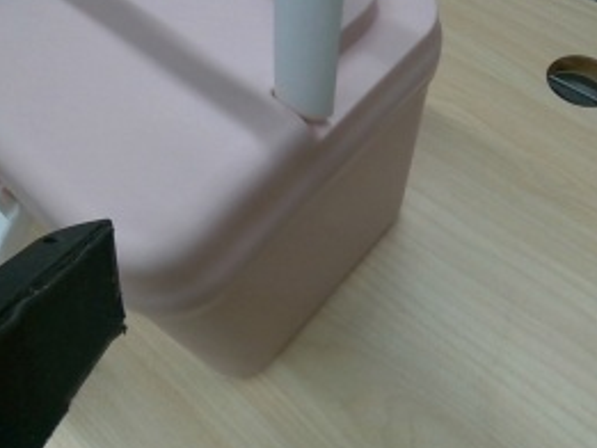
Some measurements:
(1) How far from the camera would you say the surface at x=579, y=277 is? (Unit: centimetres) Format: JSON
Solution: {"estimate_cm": 27.2}
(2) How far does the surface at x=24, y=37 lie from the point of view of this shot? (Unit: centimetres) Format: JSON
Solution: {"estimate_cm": 17.5}
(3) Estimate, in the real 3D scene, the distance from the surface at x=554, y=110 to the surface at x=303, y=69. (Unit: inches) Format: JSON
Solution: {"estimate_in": 10.2}
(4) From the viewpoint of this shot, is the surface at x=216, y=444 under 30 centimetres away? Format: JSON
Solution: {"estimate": true}
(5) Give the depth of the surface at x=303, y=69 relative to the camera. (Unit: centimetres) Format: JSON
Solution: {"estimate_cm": 13.9}
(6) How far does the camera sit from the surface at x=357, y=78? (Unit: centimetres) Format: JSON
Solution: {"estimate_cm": 16.4}
